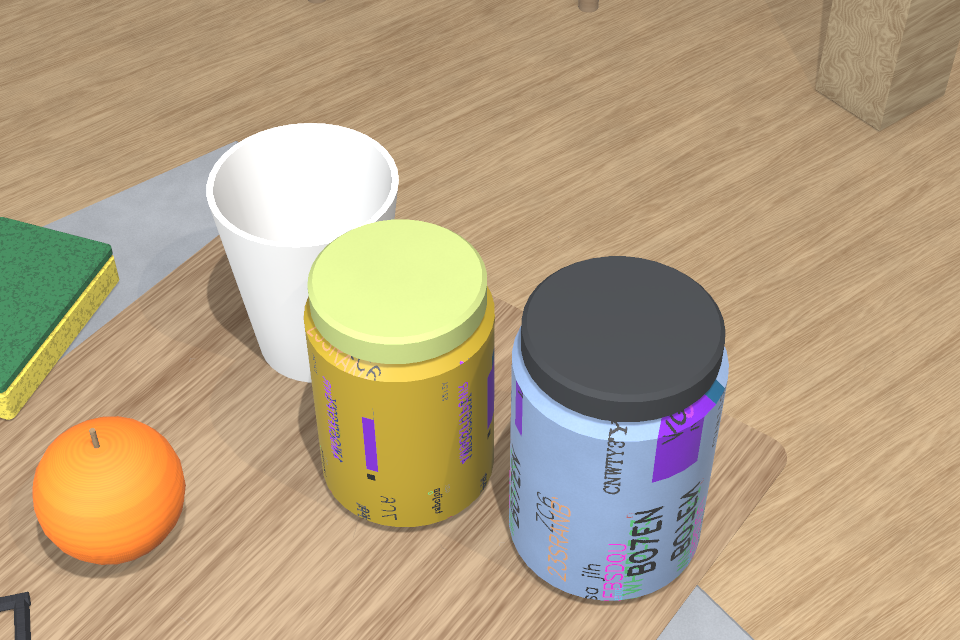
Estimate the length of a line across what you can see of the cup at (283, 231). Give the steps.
True size ≈ 9.4 cm
Edge pixels: (245, 306), (337, 126)
Size in pixels = √((337 - 245)² + (306 - 126)²) = 202 px
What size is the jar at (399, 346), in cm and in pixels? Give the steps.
True size ≈ 13.4 cm
Edge pixels: (399, 220), (399, 526)
Size in pixels = 526 - 220 = 306 px
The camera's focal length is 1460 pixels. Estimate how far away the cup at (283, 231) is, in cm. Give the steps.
Distance from the camera = focal length × true size / size in pixels = 1460 × 9.4 / 202 = 67.9 cm
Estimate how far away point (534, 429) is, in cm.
55.4
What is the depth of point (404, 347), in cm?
55.8
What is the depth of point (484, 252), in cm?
168.0
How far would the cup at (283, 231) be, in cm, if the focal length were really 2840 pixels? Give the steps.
Distance from the camera = focal length × true size / size in pixels = 2840 × 9.4 / 202 = 132.2 cm
